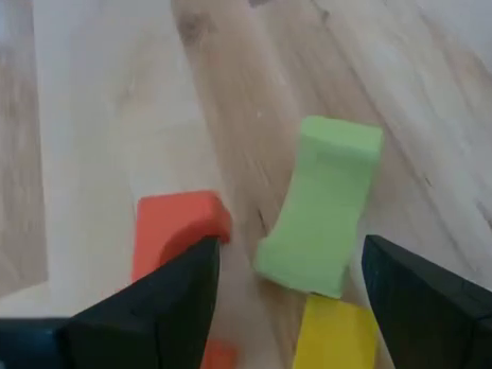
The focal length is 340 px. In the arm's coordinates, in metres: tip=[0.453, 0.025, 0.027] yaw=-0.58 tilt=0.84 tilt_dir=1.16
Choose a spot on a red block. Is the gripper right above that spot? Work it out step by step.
Red block: at (177, 233)
Spot straight below the gripper: (295, 255)
Gap right in the picture ~ -0.040 m
Gap up in the picture ~ 0.008 m
Picture right, in the arm's axes = (cos(yaw), sin(yaw)) = (cos(-0.58), sin(-0.58)) = (0.836, -0.548)
Picture up, in the arm's axes = (-sin(yaw), cos(yaw)) = (0.548, 0.836)
Move = gap right * picture right + gap up * picture up = -0.040 * (0.836, -0.548) + 0.008 * (0.548, 0.836) = (-0.029, 0.029) m
Target = tip + move = (0.453, 0.025) + (-0.029, 0.029) = (0.424, 0.054) m
Distance to move = sqrt((-0.029)**2 + 0.029**2) = 0.041 m
Lined up (within 0.02 m)? 0.041 >= 0.02, so no
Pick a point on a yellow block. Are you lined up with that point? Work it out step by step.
Yellow block: at (335, 337)
Spot straight below the gripper: (295, 255)
Gap right in the picture ~ 0.011 m
Gap up in the picture ~ -0.025 m
Picture right, in the arm's axes = (cos(yaw), sin(yaw)) = (cos(-0.58), sin(-0.58)) = (0.836, -0.548)
Picture up, in the arm's axes = (-sin(yaw), cos(yaw)) = (0.548, 0.836)
Move = gap right * picture right + gap up * picture up = 0.011 * (0.836, -0.548) + (-0.025) * (0.548, 0.836) = (-0.005, -0.027) m
Target = tip + move = (0.453, 0.025) + (-0.005, -0.027) = (0.448, -0.002) m
Distance to move = sqrt((-0.005)**2 + (-0.027)**2) = 0.027 m
Lined up (within 0.02 m)? 0.027 >= 0.02, so no
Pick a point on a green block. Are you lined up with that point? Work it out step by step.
Green block: at (321, 204)
Spot straight below the gripper: (295, 255)
Gap right in the picture ~ 0.010 m
Gap up in the picture ~ 0.020 m
Picture right, in the arm's axes = (cos(yaw), sin(yaw)) = (cos(-0.58), sin(-0.58)) = (0.836, -0.548)
Picture up, in the arm's axes = (-sin(yaw), cos(yaw)) = (0.548, 0.836)
Move = gap right * picture right + gap up * picture up = 0.010 * (0.836, -0.548) + 0.020 * (0.548, 0.836) = (0.019, 0.011) m
Target = tip + move = (0.453, 0.025) + (0.019, 0.011) = (0.472, 0.036) m
Distance to move = sqrt(0.019**2 + 0.011**2) = 0.022 m
Lined up (within 0.02 m)? 0.022 >= 0.02, so no
